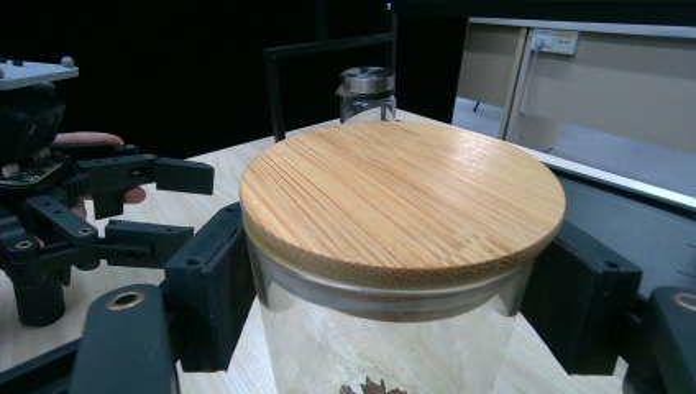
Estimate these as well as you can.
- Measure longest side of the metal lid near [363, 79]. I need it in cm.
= 5.0
